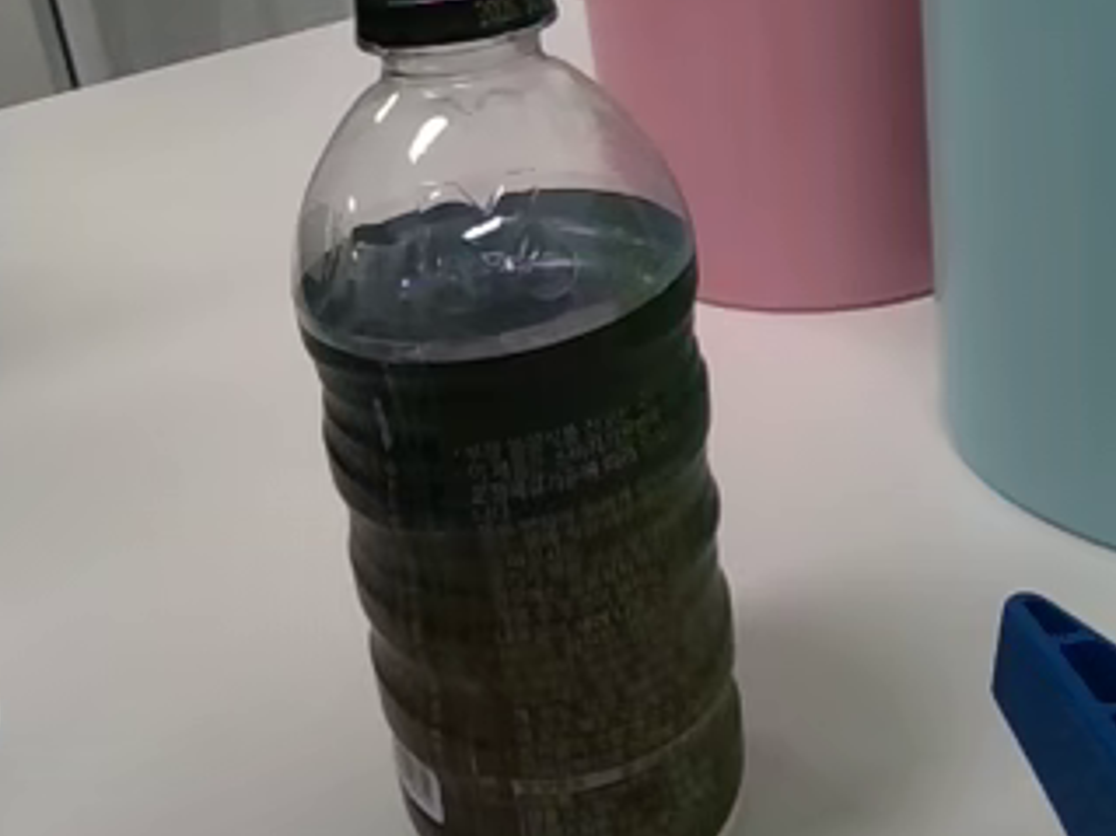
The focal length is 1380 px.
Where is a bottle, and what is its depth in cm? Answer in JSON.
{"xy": [498, 309], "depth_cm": 20.8}
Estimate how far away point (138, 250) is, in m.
0.609
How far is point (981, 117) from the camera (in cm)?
31.8
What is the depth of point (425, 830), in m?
0.262
